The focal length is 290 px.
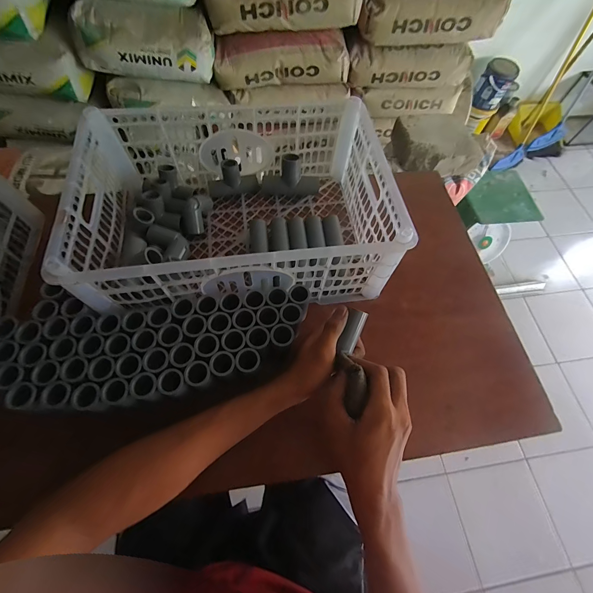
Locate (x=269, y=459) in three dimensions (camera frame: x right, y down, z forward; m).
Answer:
(-0.033, 0.199, 0.359)

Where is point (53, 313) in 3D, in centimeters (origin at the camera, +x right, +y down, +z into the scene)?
(-28.6, 1.9, 34.4)

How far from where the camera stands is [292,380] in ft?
1.095

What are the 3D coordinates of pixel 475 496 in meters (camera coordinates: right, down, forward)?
(0.581, 0.650, 0.954)

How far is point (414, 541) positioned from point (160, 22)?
66.97 inches

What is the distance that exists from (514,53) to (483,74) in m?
0.360

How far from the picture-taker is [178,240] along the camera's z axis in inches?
17.37

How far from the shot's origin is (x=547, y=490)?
3.313 ft

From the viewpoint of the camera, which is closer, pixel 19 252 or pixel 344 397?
pixel 344 397

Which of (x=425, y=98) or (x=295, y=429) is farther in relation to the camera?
(x=425, y=98)

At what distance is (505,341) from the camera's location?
44.2cm

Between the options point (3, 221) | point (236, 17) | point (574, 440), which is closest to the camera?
point (3, 221)

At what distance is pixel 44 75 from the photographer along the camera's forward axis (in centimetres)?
77.7

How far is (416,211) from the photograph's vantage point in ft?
1.786

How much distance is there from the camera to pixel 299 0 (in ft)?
2.509

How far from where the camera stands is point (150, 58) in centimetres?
78.6

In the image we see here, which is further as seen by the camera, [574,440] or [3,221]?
[574,440]

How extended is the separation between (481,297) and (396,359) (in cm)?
18.2

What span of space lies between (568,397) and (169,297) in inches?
57.29

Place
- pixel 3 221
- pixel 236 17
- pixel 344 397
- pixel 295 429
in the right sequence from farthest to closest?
pixel 236 17 > pixel 3 221 > pixel 295 429 > pixel 344 397

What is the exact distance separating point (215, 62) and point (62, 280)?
87.3 cm

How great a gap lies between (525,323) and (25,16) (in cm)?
188.1

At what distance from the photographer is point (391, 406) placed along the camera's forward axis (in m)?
0.290
